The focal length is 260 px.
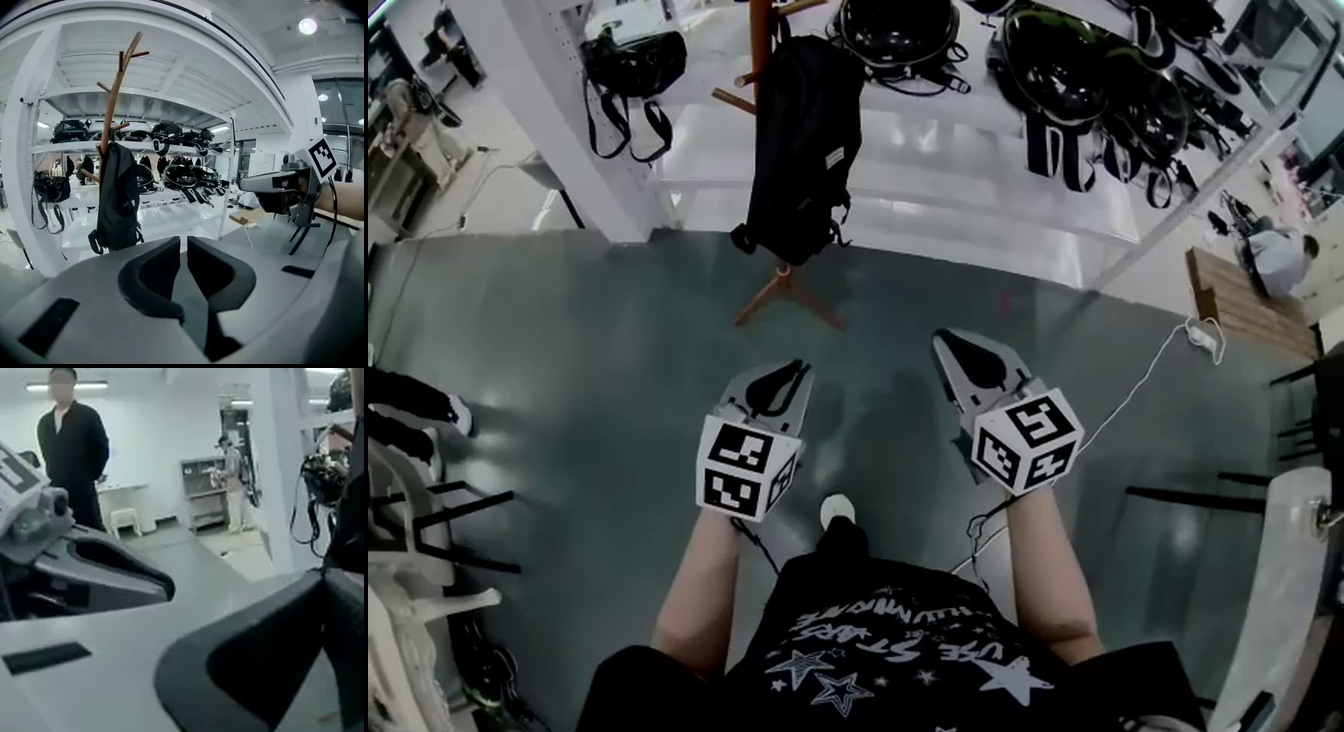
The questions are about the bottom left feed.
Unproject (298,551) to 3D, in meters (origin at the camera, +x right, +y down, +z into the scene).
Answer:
(0.561, 0.034, 1.314)

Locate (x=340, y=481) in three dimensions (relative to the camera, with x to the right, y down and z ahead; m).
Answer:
(0.645, -0.260, 0.976)

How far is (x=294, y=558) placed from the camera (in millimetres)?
1336

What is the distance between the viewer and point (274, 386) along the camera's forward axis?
1096 millimetres

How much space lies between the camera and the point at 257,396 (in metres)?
1.244

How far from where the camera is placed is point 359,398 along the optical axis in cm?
39.1

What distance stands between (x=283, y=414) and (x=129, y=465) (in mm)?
3648

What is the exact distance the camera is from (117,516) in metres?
4.452

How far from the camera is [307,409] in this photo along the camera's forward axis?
111.5 cm

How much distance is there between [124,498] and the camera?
448.5cm

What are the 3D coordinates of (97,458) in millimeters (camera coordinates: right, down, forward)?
(-597, -564, 1904)

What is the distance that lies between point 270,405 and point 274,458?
0.273 meters

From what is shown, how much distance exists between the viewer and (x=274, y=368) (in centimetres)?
106.9

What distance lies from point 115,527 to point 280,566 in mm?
3371

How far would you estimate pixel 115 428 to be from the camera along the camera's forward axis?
4254 millimetres
